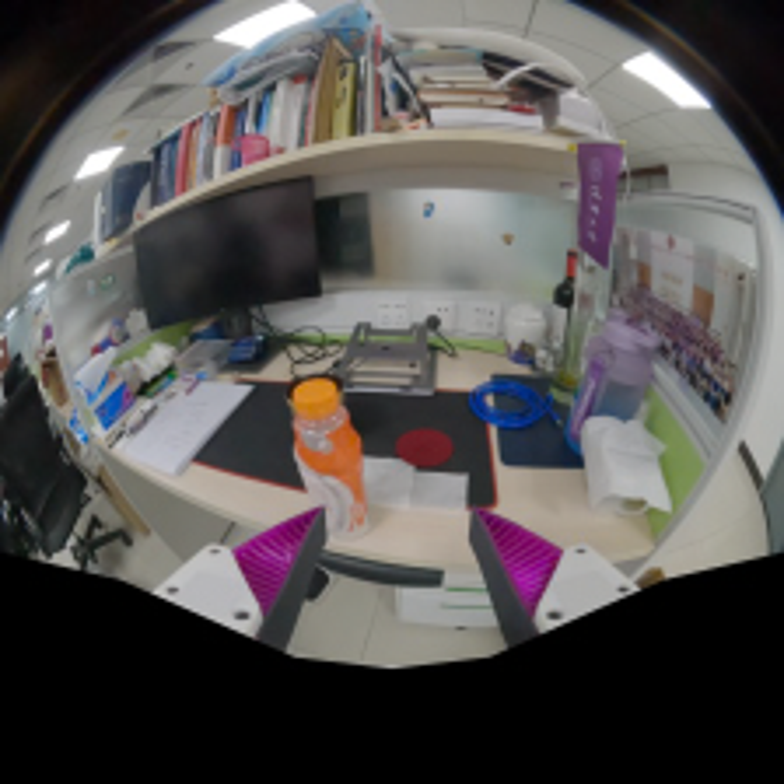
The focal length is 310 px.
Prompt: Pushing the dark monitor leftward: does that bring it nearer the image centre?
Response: no

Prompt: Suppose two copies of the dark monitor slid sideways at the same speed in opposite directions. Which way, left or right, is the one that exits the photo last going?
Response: right

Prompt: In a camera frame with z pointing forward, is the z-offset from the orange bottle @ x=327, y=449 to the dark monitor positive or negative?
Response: positive

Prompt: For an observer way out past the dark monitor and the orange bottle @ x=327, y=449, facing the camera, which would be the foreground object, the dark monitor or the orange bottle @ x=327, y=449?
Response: the dark monitor

